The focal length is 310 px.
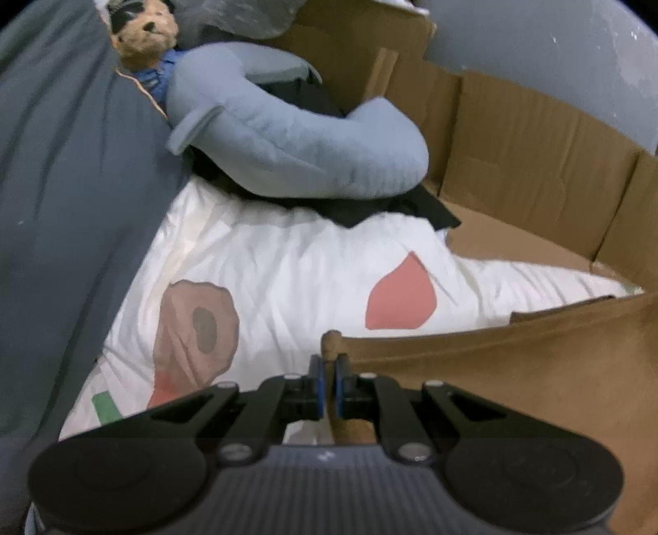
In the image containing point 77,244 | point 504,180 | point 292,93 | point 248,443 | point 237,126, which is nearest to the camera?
point 248,443

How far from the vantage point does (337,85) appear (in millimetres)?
349

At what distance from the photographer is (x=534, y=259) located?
35.0cm

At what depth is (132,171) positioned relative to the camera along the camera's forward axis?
19.1 cm

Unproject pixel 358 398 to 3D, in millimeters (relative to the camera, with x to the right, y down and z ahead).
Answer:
(11, 37, 97)

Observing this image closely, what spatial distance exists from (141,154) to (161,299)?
120 mm

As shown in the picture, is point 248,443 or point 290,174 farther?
point 290,174

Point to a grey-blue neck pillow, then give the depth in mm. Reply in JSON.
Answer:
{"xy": [287, 144], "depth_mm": 213}

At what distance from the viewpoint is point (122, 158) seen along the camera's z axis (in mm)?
182

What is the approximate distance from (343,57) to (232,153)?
24.1cm

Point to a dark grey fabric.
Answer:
(61, 185)

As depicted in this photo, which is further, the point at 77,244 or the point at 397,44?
the point at 397,44

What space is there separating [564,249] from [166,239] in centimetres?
53.4

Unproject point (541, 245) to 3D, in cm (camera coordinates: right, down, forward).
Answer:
(32.7, -6.3, 37.3)

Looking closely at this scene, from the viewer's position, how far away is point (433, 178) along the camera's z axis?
0.43m

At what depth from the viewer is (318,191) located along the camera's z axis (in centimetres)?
25.1

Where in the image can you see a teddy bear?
[144, 32]

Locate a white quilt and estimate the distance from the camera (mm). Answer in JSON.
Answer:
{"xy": [287, 263], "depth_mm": 232}

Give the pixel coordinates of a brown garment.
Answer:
(513, 370)

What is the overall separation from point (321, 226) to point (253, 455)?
218 millimetres

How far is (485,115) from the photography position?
318 millimetres

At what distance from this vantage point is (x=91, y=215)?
0.555ft
